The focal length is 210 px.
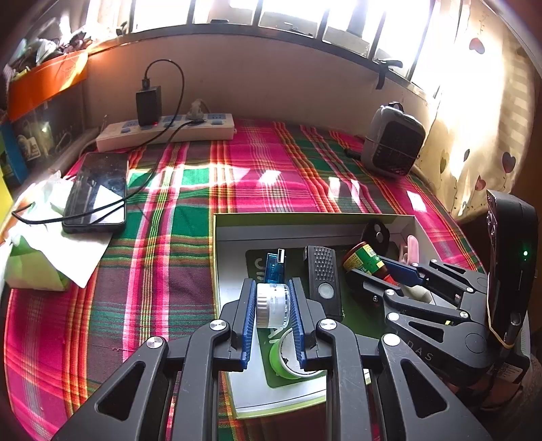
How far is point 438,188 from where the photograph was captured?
1.520ft

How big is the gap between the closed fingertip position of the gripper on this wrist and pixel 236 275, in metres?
0.047

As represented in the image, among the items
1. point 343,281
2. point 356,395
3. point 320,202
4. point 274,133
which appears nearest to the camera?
point 356,395

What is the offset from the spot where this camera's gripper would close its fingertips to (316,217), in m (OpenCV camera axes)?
(0.043, -0.047, 0.059)

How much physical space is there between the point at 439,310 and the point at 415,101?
60.3 centimetres

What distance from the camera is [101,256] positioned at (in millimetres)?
142

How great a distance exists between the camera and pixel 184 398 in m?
0.041

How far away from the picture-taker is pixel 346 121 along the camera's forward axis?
1.500 feet

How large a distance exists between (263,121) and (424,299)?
0.436 meters

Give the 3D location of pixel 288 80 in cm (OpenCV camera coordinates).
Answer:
(3.8, -32.5, 36.9)

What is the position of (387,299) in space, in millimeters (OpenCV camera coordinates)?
(82, 48, 124)

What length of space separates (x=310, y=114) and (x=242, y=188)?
32.4cm

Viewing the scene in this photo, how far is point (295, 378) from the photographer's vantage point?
0.106 meters

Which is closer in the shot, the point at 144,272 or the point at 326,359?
the point at 326,359

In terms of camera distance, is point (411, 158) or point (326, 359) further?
point (411, 158)

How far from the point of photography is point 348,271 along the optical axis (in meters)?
0.174

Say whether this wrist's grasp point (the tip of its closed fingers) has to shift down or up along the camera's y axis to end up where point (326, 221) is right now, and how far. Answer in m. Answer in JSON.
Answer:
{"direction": "up", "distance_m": 0.044}

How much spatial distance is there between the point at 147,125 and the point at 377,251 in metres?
0.395

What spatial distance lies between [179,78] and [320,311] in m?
0.473

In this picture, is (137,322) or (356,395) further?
(137,322)

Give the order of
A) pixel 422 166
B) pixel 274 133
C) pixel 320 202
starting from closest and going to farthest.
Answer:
1. pixel 320 202
2. pixel 274 133
3. pixel 422 166

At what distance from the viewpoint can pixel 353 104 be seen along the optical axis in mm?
421

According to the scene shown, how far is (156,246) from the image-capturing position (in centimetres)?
17.0

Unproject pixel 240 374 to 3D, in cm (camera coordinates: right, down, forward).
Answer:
(-2.1, 9.8, 11.7)

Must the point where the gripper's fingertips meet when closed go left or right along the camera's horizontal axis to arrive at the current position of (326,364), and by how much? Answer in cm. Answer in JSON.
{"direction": "right", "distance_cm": 2.2}

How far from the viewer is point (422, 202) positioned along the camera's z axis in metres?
0.339

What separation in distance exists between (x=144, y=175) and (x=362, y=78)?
0.503 m
